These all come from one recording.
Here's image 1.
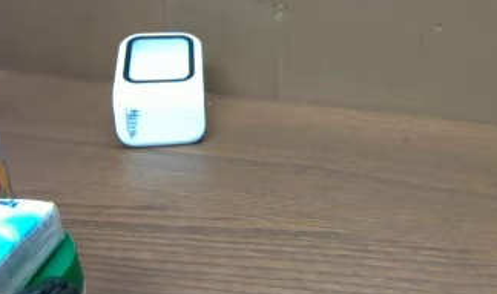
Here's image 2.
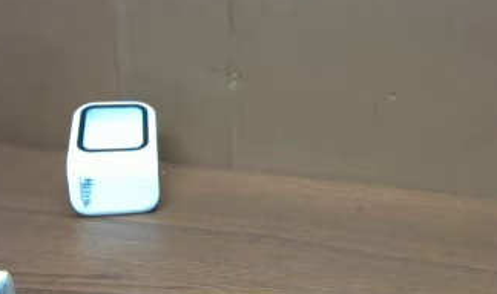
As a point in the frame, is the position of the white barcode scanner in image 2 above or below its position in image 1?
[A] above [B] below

B

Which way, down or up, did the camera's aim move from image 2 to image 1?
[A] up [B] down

B

